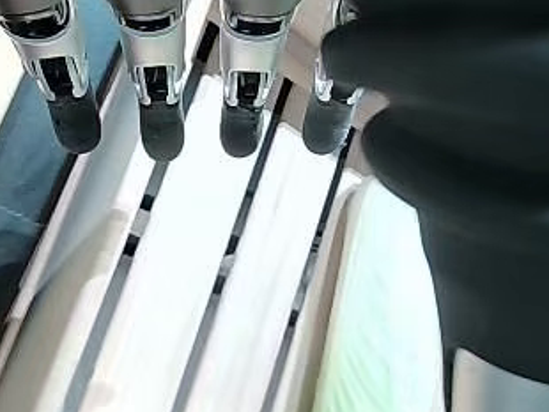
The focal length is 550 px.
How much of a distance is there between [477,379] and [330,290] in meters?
0.38

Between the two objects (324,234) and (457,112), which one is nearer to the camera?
(457,112)

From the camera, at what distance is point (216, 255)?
40.1cm

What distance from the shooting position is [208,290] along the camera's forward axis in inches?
15.61

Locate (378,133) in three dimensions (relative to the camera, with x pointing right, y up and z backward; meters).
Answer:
(0.013, 0.009, -0.077)

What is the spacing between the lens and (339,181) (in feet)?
1.54

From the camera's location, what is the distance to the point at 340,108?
6.39 inches

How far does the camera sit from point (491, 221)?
0.07 metres

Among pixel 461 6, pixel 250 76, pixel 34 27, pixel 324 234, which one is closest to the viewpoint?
pixel 461 6

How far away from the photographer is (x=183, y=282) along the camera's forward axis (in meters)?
0.39

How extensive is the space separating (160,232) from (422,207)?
317mm

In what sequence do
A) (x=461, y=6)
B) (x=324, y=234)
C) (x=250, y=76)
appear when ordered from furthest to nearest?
1. (x=324, y=234)
2. (x=250, y=76)
3. (x=461, y=6)

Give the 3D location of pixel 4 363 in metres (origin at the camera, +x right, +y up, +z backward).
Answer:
(-0.117, -0.068, -0.222)

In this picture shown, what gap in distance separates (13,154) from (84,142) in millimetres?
92

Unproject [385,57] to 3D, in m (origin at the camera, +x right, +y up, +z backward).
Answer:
(0.012, 0.016, -0.066)

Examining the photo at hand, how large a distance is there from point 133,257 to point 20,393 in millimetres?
162

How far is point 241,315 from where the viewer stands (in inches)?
16.28

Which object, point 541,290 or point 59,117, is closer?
point 541,290

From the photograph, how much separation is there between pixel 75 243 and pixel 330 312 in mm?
276

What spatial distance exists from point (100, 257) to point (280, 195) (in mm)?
233

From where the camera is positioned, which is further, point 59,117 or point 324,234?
point 324,234

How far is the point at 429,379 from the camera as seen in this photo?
17.61 inches

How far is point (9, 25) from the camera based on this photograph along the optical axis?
0.12 meters
